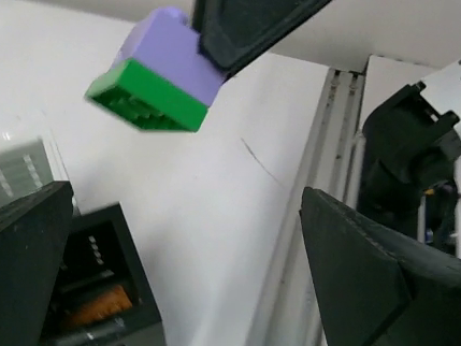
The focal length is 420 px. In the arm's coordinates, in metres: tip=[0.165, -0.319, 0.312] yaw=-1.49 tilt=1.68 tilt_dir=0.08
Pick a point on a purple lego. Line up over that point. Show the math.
Purple lego: pixel (161, 43)
Where the gripper would land: below the picture
Error right in the picture ≈ -0.007 m
Error up in the picture ≈ 0.022 m
Picture right, in the arm's axes = (cos(yaw), sin(yaw)) = (cos(-1.49), sin(-1.49)) = (0.081, -0.997)
Picture up, in the arm's axes = (-sin(yaw), cos(yaw)) = (0.997, 0.081)
Move = error right × picture right + error up × picture up = -0.007 × (0.081, -0.997) + 0.022 × (0.997, 0.081) = (0.021, 0.009) m
Target = tip + move = (0.165, -0.319) + (0.021, 0.009) = (0.186, -0.310) m
Distance to move = √(0.021² + 0.009²) = 0.023 m
Lined up before moving (within 0.02 m)? 0.023 ≥ 0.02, so no
